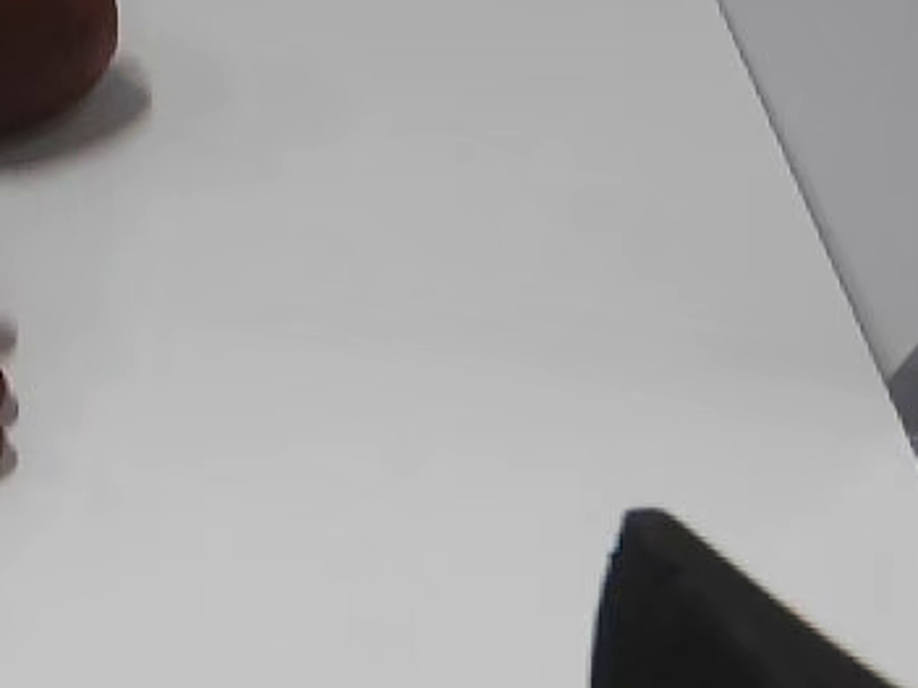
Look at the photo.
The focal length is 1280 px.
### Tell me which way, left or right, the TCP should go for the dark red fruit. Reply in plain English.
Hmm, left.

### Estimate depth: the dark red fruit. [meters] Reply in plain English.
That's 0.452 meters.

